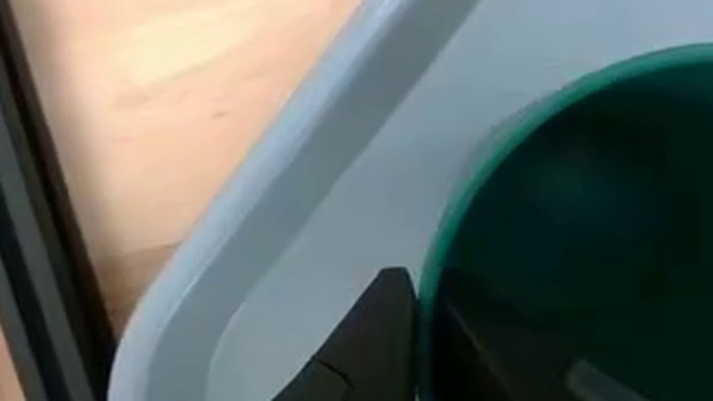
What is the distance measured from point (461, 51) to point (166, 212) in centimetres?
9.6

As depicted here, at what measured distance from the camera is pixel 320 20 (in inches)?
7.74

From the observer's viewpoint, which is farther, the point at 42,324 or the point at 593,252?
the point at 42,324

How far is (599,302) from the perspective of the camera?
6.73 inches

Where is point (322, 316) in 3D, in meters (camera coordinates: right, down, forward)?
(-0.010, 0.033, 0.208)

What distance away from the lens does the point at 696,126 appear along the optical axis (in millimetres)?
139

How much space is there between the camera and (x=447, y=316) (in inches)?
3.55

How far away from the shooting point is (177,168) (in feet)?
0.679

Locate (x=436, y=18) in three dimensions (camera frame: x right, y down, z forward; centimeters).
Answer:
(2.1, -4.8, 18.7)

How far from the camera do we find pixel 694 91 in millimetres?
118

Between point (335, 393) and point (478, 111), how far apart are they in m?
0.139

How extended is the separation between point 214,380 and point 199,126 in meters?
0.075

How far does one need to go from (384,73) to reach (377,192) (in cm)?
3.5

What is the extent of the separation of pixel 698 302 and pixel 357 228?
0.296 feet

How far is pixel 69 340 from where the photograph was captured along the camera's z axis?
0.196 metres

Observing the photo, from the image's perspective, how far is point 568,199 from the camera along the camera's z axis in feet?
0.572

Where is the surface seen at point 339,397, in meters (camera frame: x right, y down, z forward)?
(-0.002, 0.018, 0.067)

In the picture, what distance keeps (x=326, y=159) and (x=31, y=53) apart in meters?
0.094

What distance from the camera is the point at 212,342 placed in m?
0.209

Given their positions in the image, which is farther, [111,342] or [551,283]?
[111,342]

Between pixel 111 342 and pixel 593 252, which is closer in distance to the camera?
pixel 593 252
